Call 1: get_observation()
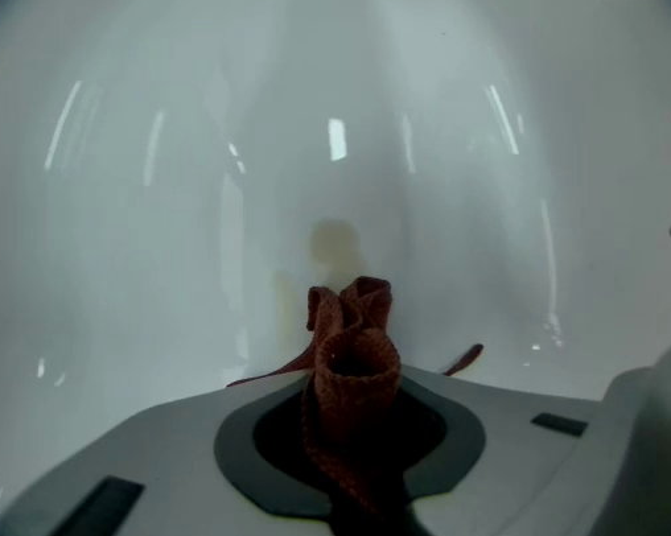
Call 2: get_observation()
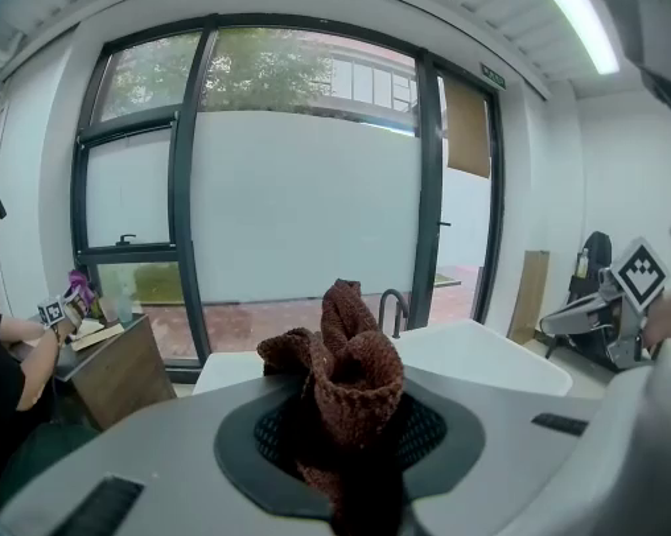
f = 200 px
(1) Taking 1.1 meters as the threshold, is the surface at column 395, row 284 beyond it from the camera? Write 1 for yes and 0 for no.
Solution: 1
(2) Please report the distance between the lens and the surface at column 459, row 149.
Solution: 1.365 meters
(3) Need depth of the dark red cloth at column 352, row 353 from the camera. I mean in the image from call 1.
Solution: 0.090 meters
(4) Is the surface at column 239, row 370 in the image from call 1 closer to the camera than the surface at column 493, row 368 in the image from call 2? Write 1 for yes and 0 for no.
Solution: 1
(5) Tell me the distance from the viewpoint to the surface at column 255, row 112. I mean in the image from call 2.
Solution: 0.990 meters
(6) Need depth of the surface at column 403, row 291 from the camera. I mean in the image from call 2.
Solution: 1.513 meters
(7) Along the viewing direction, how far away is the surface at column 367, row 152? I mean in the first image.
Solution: 0.108 meters
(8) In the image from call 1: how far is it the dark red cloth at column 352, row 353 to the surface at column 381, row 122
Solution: 0.135 meters
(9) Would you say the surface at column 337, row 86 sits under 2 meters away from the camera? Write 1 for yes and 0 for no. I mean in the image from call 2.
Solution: 1
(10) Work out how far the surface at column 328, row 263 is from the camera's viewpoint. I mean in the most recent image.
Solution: 1.304 meters
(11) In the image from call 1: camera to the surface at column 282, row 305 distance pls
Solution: 0.113 meters
